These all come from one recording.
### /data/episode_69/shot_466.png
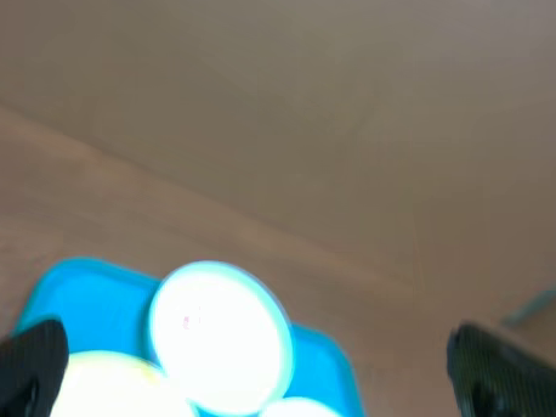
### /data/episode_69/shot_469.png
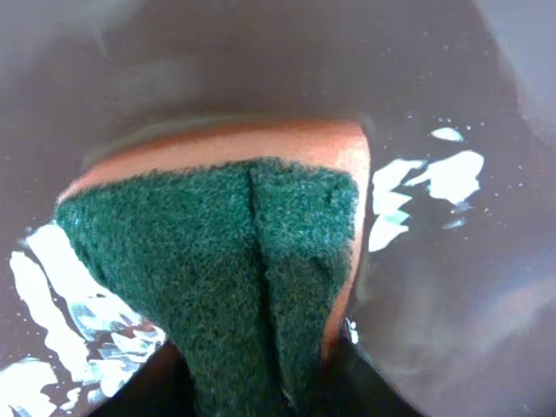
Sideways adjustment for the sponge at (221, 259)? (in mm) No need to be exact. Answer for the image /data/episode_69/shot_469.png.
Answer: left 5 mm
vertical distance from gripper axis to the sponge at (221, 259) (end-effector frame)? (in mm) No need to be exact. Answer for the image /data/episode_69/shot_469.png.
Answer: up 35 mm
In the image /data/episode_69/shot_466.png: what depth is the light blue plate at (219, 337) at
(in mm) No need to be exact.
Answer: ~468 mm
